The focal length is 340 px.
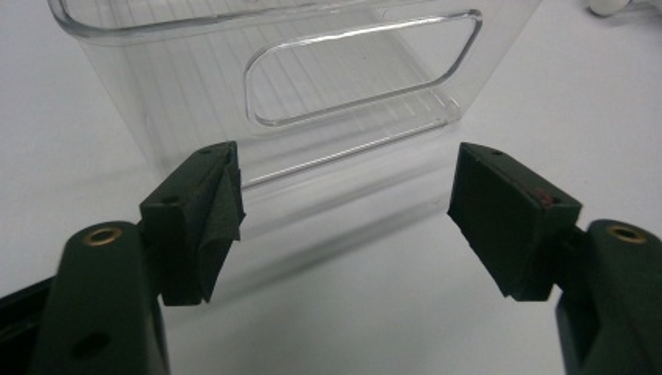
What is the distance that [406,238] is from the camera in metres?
0.147

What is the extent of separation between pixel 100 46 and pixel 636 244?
117 millimetres

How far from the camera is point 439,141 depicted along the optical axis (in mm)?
178

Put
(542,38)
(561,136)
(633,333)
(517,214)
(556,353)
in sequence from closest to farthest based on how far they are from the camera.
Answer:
1. (633,333)
2. (517,214)
3. (556,353)
4. (561,136)
5. (542,38)

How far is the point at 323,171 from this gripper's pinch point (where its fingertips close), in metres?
0.051

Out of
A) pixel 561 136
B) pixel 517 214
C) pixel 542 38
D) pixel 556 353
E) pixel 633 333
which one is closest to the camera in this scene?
pixel 633 333

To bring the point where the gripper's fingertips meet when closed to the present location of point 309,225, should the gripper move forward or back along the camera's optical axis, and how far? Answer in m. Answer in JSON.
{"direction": "forward", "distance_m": 0.036}

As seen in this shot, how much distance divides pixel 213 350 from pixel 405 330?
69 mm

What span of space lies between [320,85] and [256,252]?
9.9cm

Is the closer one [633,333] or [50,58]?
[633,333]

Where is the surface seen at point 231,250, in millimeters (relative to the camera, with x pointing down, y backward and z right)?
(25, -133, -39)

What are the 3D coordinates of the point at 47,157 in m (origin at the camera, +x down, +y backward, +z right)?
(-0.013, -0.141, -0.119)

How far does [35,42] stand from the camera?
171 mm

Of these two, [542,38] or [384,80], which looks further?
[542,38]

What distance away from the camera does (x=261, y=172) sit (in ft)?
0.500

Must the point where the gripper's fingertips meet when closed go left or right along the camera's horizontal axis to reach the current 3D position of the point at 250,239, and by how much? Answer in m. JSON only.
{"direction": "left", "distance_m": 0.037}

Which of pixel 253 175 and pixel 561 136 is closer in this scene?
pixel 253 175

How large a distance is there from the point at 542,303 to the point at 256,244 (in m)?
0.121

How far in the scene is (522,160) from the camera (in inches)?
7.09

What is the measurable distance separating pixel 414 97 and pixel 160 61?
142 mm

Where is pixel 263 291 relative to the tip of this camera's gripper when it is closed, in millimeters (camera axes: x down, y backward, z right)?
(43, -20, -30)

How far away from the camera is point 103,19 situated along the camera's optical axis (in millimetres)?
187

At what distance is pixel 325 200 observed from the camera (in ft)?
0.494

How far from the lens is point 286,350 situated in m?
0.118

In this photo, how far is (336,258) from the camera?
5.43 inches

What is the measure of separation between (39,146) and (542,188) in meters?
0.185

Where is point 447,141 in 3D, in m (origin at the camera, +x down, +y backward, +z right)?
(-0.025, -0.179, 0.061)
